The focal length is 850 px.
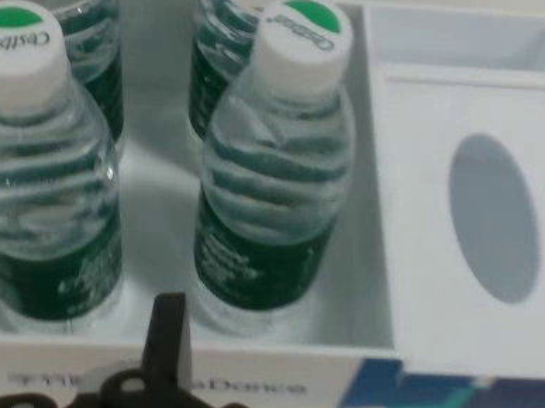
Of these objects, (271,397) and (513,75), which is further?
(513,75)

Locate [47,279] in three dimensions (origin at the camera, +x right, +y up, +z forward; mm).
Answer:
(-91, -31, 342)

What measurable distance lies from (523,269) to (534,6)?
27.3 cm

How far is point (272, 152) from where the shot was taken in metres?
0.310

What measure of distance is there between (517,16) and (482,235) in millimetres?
141

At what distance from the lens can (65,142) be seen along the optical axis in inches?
11.62

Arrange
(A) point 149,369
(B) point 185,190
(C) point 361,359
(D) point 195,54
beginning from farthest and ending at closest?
1. (B) point 185,190
2. (D) point 195,54
3. (C) point 361,359
4. (A) point 149,369

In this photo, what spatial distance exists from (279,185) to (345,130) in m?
0.032

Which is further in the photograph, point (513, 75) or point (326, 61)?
point (513, 75)

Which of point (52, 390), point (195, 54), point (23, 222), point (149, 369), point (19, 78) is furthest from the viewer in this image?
point (195, 54)

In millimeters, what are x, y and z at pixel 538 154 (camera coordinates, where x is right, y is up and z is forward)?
(126, 24, 415)

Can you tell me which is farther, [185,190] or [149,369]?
[185,190]

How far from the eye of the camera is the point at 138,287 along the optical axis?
430mm

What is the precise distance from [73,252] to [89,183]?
3.4 centimetres

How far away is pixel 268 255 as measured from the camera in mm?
350

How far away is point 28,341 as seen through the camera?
32.8 centimetres

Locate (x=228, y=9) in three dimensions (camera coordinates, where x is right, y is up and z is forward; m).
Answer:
(-0.019, 0.083, 0.364)

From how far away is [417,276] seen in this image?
0.371m

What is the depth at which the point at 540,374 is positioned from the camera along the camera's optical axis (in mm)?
355

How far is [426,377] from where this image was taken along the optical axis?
35.7 cm

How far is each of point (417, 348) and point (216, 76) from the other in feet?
0.501

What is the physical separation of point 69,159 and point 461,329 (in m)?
0.176

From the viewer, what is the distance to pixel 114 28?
0.376 metres
